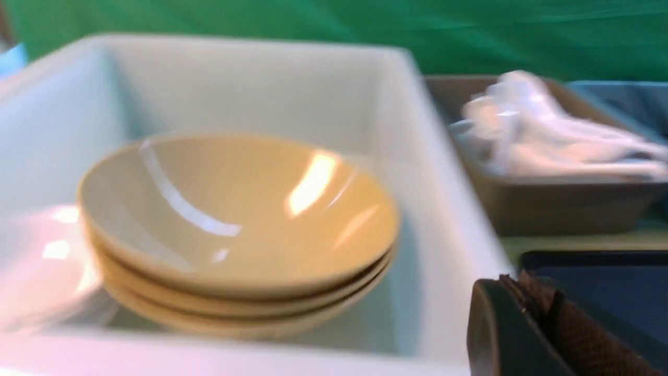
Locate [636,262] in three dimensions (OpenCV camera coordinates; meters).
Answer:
(0.300, 0.069, 0.473)

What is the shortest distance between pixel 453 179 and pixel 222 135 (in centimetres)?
22.3

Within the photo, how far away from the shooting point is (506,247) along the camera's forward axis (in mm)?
486

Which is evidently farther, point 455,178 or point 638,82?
point 638,82

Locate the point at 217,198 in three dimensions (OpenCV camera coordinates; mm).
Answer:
(-103, 4, 411)

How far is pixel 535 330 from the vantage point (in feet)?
0.29

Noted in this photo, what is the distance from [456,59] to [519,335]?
0.65m

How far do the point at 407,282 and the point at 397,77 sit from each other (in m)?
0.27

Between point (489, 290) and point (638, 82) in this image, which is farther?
point (638, 82)

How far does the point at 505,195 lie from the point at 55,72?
45.5 cm

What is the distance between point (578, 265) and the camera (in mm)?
465

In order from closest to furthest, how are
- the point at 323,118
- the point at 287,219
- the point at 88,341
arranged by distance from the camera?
the point at 88,341
the point at 287,219
the point at 323,118

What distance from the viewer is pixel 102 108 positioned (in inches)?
21.52

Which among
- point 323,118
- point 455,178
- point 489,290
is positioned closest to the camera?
point 489,290

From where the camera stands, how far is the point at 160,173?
0.39 m

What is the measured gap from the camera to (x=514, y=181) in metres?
0.45

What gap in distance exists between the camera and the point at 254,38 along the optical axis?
2.122ft

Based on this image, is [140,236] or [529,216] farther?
[529,216]

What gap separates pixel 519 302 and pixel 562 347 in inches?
0.53

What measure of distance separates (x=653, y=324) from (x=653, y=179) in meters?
0.14

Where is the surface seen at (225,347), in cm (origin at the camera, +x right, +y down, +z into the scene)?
(-4.2, 5.9, 18.2)

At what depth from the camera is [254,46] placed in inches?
23.25

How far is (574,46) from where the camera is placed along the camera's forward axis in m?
0.69
